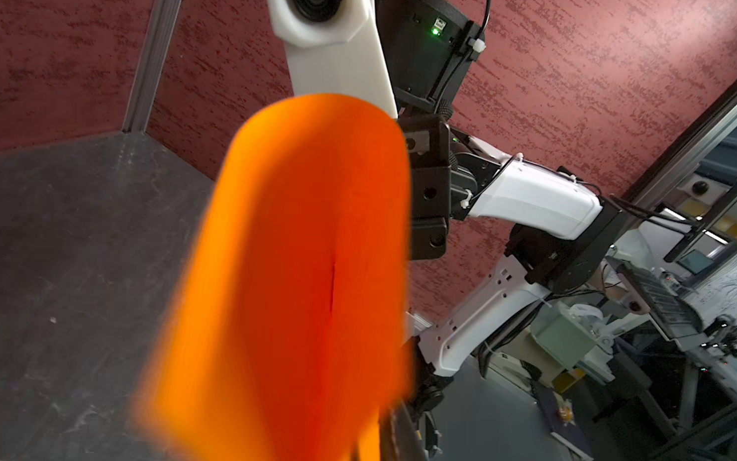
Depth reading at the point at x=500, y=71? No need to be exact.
26 in
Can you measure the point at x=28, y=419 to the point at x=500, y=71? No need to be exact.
33 in
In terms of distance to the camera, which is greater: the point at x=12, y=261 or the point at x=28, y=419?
the point at x=12, y=261
